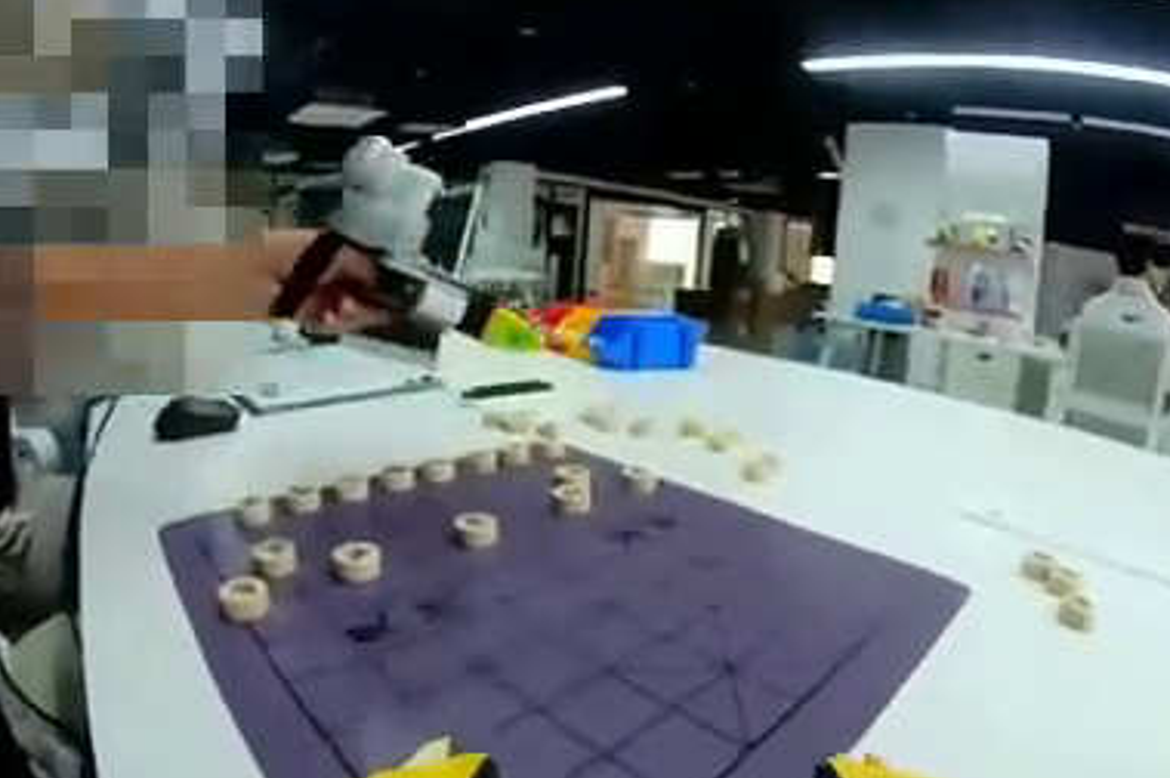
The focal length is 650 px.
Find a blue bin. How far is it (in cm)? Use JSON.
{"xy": [628, 341], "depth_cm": 100.9}
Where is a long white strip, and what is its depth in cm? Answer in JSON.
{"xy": [1103, 69], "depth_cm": 262.4}
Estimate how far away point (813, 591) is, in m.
0.360
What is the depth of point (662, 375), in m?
1.012
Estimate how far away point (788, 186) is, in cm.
534.7
